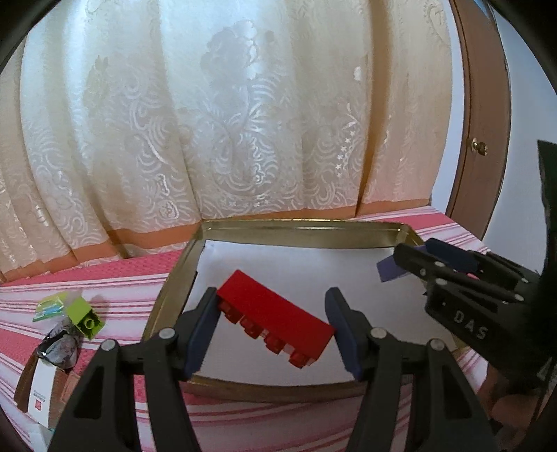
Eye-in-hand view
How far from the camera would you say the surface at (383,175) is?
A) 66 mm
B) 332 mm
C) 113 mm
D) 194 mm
B)

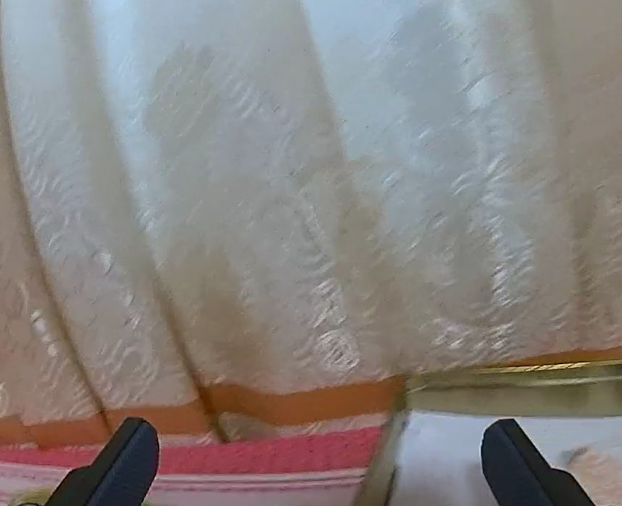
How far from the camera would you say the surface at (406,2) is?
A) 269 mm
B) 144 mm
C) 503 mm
A)

